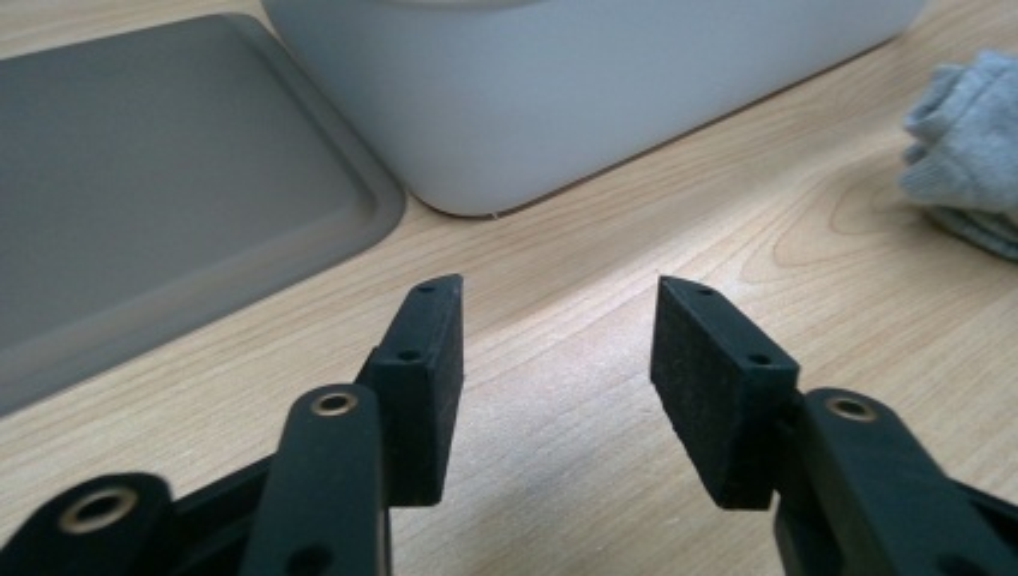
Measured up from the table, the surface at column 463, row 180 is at 2.0 cm.
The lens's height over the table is 12.8 cm.
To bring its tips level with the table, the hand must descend 3.7 cm.
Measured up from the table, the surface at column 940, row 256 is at 0.0 cm.
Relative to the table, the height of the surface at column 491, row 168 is 2.4 cm.
